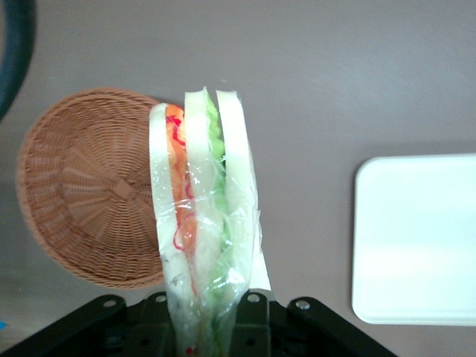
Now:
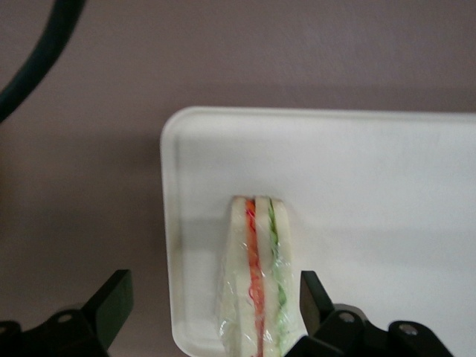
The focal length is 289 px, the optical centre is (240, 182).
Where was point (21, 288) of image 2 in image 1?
hidden
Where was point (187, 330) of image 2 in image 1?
[360, 301]
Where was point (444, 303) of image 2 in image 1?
out of view
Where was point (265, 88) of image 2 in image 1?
[416, 140]
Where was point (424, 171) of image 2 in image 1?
out of view
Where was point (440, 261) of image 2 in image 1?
out of view
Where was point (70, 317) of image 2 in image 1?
on the gripper
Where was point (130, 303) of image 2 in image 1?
on the gripper
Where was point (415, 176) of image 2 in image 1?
out of view
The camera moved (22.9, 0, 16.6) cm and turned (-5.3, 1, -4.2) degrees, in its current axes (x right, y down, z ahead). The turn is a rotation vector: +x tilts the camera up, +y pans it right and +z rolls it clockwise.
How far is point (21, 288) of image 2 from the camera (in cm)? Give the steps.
In image 1: hidden, so can't triangulate
Estimated depth ~ 32.5 cm
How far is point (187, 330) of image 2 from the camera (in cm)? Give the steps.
In image 1: (360, 301)
Lens distortion: small
Corrected for the turn = (360, 301) rotated by (5.3, -1, 4.2) degrees = (343, 278)
Disparity in x = 343 - 187 = 156 px
Pixels from centre = 343 - 240 = 103 px
Depth = (focal length * move right - pixels from centre * move ahead) / disparity = (289 * 22.9 - 103 * 16.6) / 156 = (6618.1 - 1709.8) / 156 = 4908.3 / 156 = 31.5 cm
